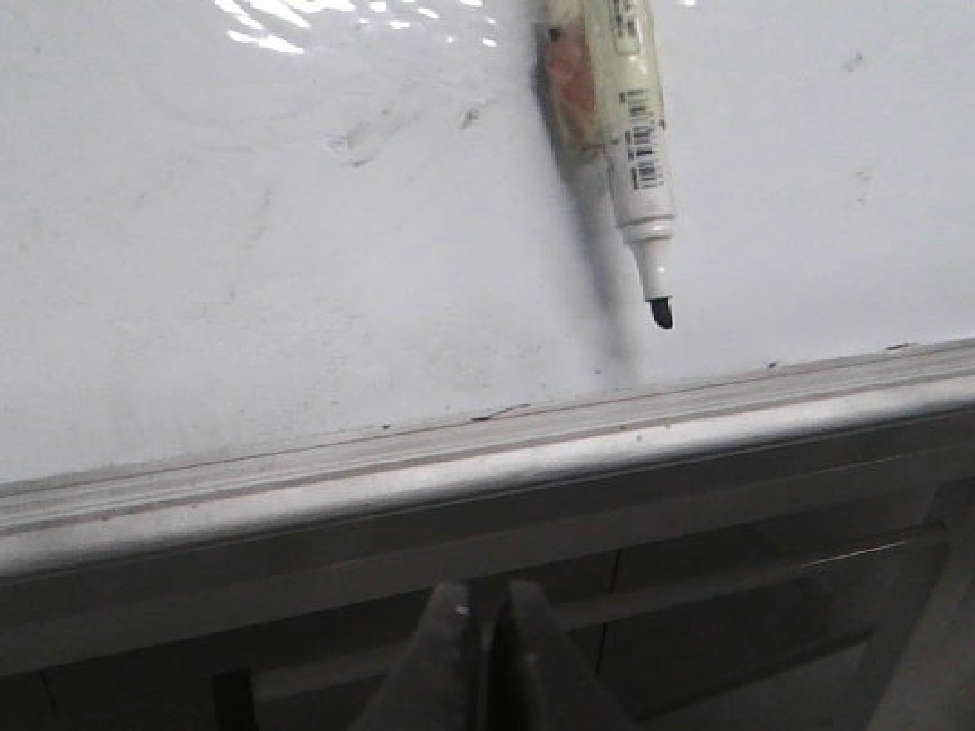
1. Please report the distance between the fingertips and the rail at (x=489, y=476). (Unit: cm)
8.9 centimetres.
